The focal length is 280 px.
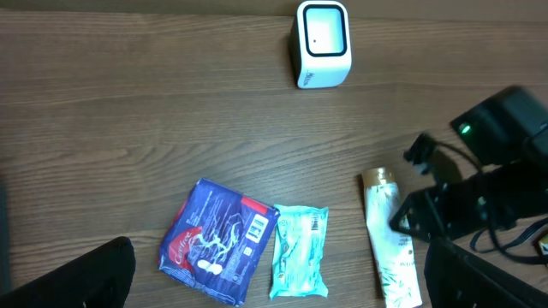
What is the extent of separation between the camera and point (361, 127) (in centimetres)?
50.0

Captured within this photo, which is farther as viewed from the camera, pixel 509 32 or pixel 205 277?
pixel 509 32

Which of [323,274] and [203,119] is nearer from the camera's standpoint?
[323,274]

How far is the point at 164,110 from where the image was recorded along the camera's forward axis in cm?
44.4

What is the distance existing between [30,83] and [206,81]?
26.2cm

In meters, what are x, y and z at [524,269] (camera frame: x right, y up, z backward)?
(0.427, -0.198, -0.473)

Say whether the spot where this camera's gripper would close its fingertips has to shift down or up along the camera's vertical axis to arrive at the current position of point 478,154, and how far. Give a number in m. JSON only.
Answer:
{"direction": "up", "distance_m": 0.034}

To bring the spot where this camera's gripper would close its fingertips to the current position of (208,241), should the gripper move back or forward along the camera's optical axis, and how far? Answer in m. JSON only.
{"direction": "forward", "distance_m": 0.244}

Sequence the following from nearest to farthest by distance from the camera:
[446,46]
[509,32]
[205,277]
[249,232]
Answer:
[205,277] < [249,232] < [446,46] < [509,32]

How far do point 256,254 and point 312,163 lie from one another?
0.586ft

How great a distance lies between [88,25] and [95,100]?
0.143 meters

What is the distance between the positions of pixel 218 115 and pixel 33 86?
280 mm

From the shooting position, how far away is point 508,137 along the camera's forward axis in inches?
10.47

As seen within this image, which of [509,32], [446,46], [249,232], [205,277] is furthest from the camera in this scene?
[509,32]

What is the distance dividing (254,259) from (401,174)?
297 millimetres

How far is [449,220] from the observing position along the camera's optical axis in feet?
1.084

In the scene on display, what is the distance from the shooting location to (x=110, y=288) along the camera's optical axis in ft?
0.271

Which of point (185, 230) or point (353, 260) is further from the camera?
point (353, 260)

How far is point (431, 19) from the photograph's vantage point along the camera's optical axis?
61.1 cm

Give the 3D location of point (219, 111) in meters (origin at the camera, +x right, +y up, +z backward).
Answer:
(-0.092, 0.071, -0.460)

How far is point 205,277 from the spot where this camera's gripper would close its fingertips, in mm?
270

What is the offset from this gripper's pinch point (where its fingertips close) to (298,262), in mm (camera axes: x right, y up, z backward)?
(33, -115, -290)

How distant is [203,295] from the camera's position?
0.376 m

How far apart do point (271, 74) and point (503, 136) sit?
0.350 metres

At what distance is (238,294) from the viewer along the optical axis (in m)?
0.332

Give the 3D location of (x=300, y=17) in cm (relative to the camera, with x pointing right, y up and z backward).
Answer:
(3.9, 22.0, -44.3)

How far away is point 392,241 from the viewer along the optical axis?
1.355ft
